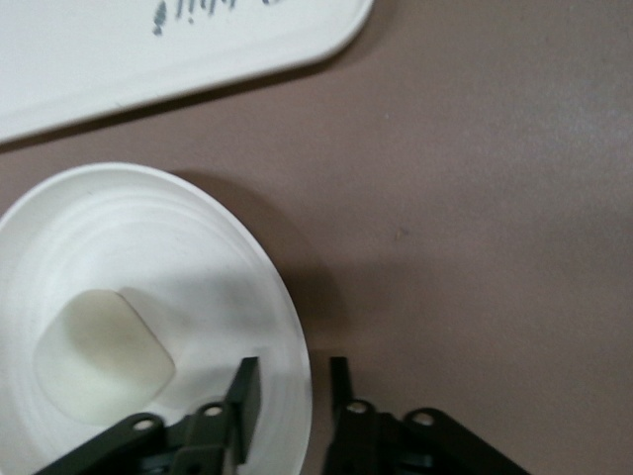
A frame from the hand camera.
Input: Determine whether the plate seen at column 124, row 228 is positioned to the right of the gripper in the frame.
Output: nope
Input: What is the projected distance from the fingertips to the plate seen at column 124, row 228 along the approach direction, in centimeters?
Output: Something like 4.6 cm.
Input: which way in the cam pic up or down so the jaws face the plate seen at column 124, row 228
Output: Shift up, then it points at the plate seen at column 124, row 228.
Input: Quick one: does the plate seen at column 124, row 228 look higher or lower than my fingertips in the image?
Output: The plate seen at column 124, row 228 is higher in the image.
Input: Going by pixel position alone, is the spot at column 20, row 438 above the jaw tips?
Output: Nope.
